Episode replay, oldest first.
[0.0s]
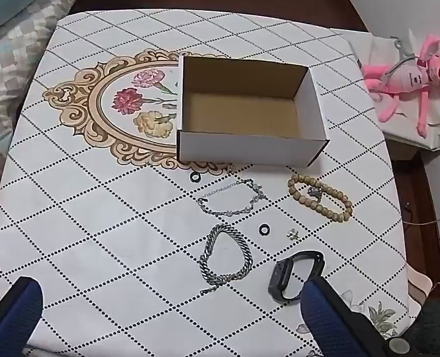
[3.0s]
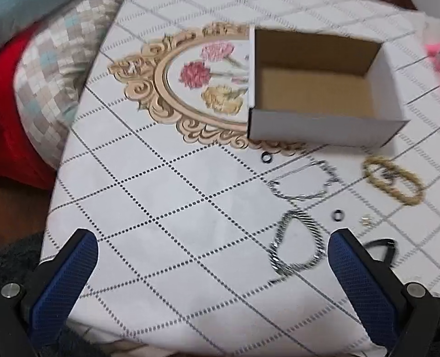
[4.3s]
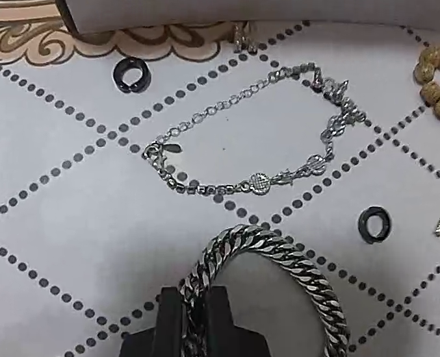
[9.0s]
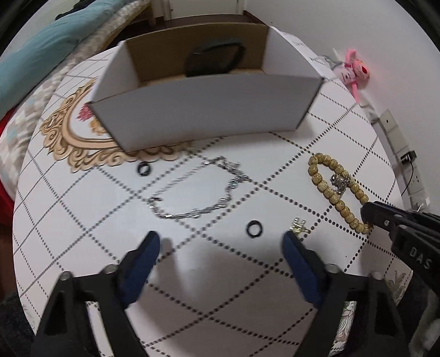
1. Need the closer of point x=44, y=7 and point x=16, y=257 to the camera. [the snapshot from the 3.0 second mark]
point x=16, y=257
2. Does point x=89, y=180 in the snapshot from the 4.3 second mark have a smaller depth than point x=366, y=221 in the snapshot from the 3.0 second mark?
yes
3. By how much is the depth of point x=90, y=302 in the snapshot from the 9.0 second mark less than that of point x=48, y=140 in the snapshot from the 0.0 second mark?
28.4 cm
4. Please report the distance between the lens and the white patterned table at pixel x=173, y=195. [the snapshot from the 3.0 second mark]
about 31.2 cm
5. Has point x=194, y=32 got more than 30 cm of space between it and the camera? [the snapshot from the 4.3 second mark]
no
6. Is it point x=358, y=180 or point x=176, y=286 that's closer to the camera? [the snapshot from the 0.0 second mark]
point x=176, y=286
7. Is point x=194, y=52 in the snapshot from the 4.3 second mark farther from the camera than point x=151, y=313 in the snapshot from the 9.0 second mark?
yes
